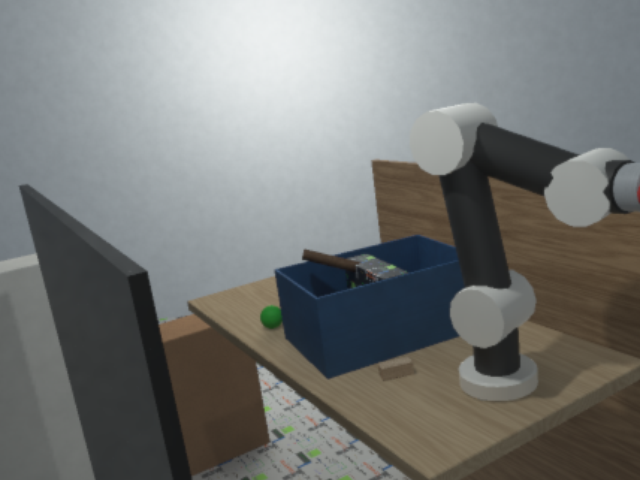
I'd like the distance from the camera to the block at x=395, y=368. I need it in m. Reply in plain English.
Roughly 1.22 metres.
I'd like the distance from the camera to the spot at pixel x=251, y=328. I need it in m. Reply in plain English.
Roughly 1.59 metres.
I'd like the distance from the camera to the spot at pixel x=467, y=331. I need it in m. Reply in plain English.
Roughly 1.09 metres.
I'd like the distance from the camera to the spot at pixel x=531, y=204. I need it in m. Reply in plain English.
Roughly 1.54 metres.
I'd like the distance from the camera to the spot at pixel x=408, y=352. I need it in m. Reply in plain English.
Roughly 1.32 metres.
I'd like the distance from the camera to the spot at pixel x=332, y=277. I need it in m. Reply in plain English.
Roughly 1.51 metres.
